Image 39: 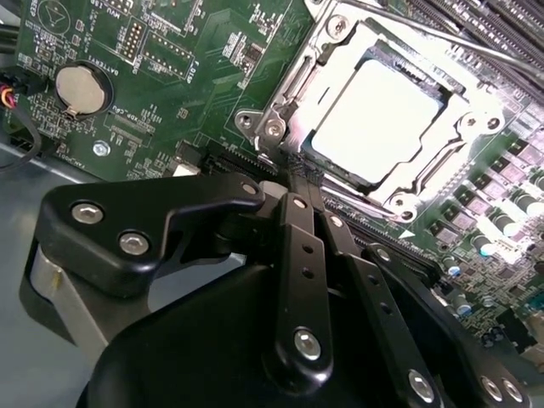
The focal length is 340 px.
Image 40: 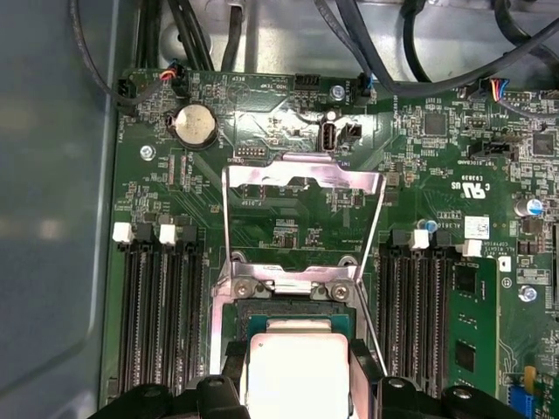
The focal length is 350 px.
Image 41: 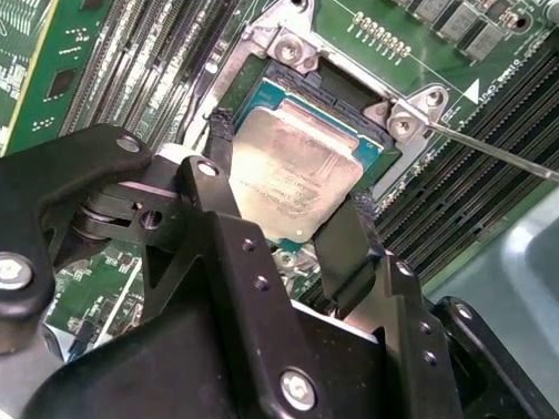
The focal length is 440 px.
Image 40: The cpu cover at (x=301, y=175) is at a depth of 5.0 inches.
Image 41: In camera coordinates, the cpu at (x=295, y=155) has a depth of 5.5 inches.
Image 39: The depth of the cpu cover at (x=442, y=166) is 6.1 inches.
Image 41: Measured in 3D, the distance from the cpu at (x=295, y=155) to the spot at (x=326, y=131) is 0.5 inches.
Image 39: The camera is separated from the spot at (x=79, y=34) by 5.3 inches.
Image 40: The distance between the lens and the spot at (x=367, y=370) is 4.8 inches.
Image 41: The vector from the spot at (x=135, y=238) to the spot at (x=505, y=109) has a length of 5.0 inches.
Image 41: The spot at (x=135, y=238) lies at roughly 4.1 inches from the camera.
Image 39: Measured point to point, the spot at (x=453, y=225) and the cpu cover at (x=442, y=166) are 1.4 inches apart.
